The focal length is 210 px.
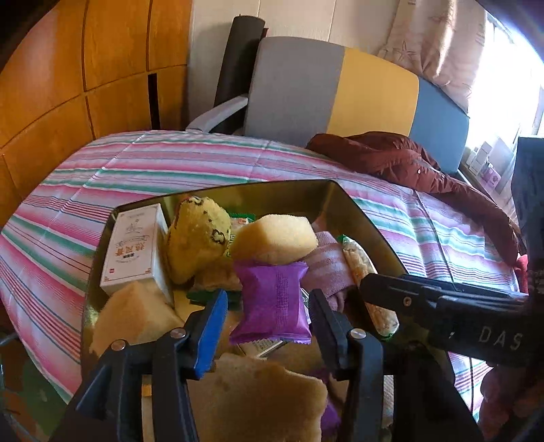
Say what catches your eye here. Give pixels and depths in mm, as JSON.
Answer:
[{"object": "yellow plush", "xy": [197, 245], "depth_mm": 160}, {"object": "maroon jacket", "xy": [408, 163], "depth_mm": 331}, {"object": "purple snack packet", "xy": [272, 302], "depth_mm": 129}, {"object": "gold mirrored tray", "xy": [357, 211], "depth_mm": 219}, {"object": "yellow sponge", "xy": [275, 241], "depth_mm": 144}, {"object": "white box", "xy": [133, 251], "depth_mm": 149}]

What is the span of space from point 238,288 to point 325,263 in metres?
0.078

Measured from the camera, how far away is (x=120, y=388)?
4.3cm

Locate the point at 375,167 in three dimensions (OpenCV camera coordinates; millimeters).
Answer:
(208, -136, 348)

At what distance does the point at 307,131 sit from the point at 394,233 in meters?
0.724

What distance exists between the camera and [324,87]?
701 mm

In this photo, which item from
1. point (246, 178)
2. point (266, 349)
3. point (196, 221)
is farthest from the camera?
point (246, 178)

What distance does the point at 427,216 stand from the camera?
1.058 feet

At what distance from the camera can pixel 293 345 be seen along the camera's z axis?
16.6 centimetres

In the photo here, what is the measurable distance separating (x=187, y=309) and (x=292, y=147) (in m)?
0.376

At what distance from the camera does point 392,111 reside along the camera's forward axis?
0.674m

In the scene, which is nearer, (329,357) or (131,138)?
(329,357)

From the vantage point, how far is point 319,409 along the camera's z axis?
0.075 meters

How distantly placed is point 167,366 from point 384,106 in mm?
1029

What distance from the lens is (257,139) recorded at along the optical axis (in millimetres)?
429

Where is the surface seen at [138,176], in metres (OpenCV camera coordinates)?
(-0.229, -0.109, 0.308)

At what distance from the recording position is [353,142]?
13.87 inches

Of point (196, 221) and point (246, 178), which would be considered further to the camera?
point (246, 178)
